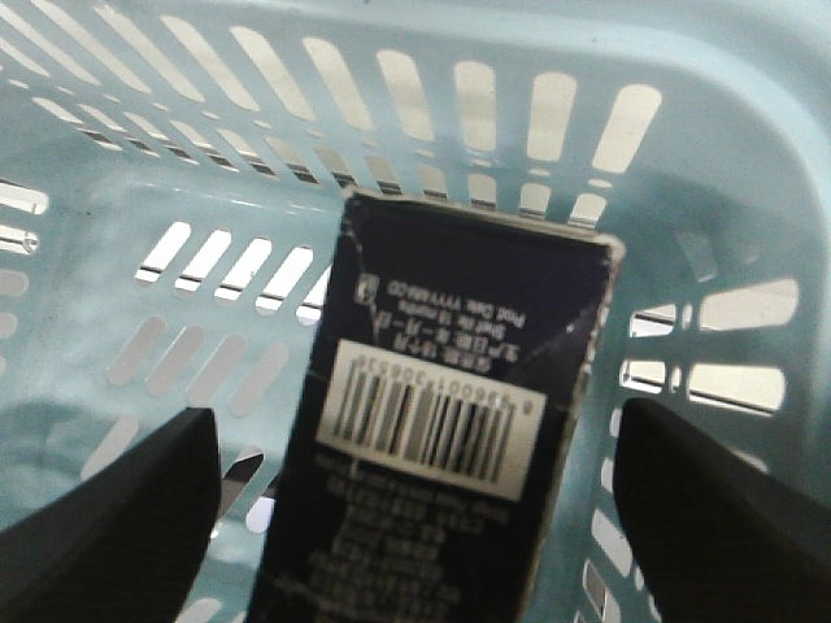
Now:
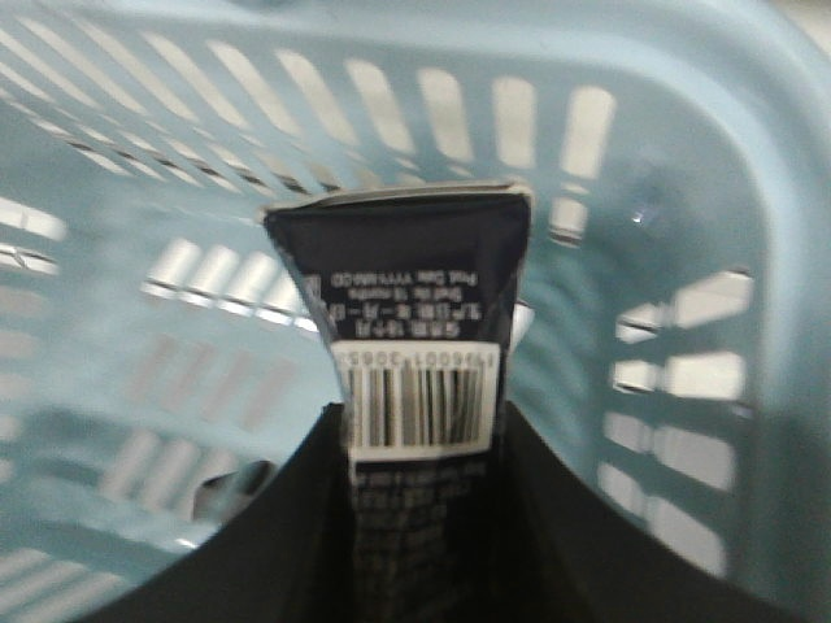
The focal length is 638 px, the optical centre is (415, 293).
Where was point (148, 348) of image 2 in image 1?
[136, 330]
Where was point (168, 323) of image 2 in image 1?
[157, 305]
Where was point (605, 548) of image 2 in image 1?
on the gripper
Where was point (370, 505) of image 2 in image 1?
moved
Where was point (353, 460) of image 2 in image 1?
moved
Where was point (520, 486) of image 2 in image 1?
on the gripper
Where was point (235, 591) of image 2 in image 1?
on the gripper
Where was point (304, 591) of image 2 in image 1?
on the gripper
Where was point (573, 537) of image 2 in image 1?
on the gripper
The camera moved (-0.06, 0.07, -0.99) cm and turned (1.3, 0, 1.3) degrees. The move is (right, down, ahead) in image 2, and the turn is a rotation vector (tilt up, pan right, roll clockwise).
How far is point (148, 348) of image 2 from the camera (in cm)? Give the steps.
Match in image 1: (136, 330)
Lens distortion: small
With the camera's turn undone = (136, 330) rotated by (-1.3, 0, -1.3) degrees = (137, 351)
Shift in x = 137 - 148 = -11 px
Pixels from centre = 137 - 415 = -278 px
Depth = (focal length * move right - pixels from centre * move ahead) / shift = (638 * (-0.06) - (-278) * (-0.99)) / (-11) = (-38.28 - 275.22) / (-11) = -313.5 / (-11) = 28.5 cm
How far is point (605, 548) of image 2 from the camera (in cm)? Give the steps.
Match in image 1: it moves with the camera, so can't triangulate
Depth by eye ≈ 7.3 cm
